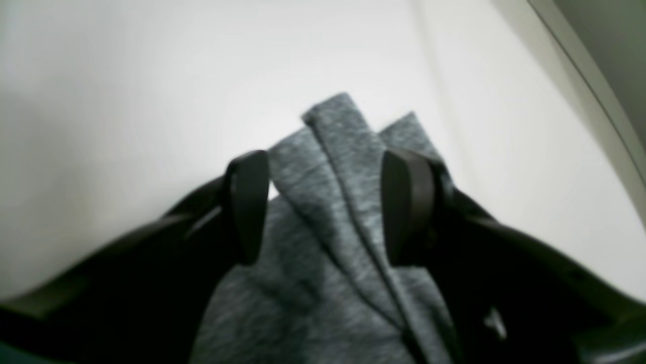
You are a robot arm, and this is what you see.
**From the camera, how far is the surface at (574, 123) (centimeters)? Reply in plain English.**
The surface at (574, 123) is at a depth of 29.8 cm.

**the depth at the surface at (400, 92) (centimeters)? Reply in plain English.**
Measured from the camera, the surface at (400, 92) is 20.2 cm away.

**Measured from the camera, is the surface at (379, 89) farther than the surface at (206, 211)? True or false?**
True

